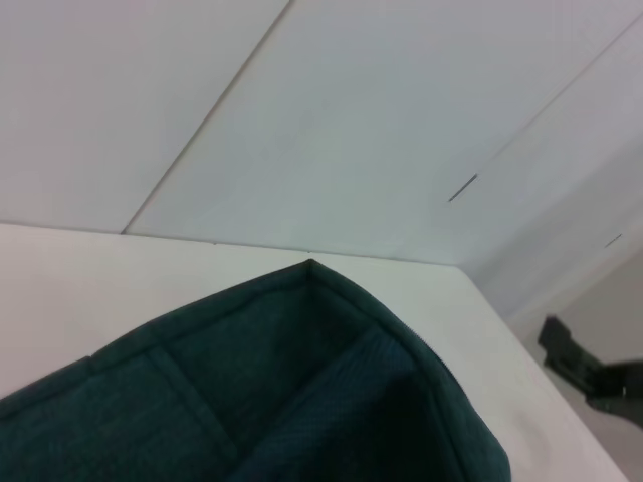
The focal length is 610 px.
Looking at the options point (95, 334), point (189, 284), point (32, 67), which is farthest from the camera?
point (189, 284)

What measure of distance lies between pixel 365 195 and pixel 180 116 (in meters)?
0.246

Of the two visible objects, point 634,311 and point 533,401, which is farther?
point 634,311

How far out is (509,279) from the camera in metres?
1.095

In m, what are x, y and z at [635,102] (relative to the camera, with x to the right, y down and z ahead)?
(0.379, -0.167, 0.731)

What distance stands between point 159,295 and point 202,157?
104mm

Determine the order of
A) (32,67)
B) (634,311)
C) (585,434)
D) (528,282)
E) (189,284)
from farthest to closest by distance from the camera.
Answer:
(634,311)
(528,282)
(585,434)
(189,284)
(32,67)

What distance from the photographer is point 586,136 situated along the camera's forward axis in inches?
29.05

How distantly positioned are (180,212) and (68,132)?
0.419ft

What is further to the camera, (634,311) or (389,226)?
(634,311)

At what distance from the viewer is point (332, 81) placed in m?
0.434

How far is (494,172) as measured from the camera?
0.696m

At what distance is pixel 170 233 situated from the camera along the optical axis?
0.490 m

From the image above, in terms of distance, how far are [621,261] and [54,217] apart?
136.4 centimetres

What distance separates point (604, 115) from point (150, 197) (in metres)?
0.544

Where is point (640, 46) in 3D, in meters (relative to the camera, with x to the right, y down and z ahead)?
(0.327, -0.199, 0.620)

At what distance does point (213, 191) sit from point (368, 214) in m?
0.209

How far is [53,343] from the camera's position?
0.352 meters

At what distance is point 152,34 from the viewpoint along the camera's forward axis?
0.332 m

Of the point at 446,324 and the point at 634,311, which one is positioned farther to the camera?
the point at 634,311

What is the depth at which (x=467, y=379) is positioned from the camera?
2.237 feet

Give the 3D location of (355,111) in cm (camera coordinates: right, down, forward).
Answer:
(3.1, -10.2, 47.5)

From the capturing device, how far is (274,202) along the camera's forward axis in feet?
1.731
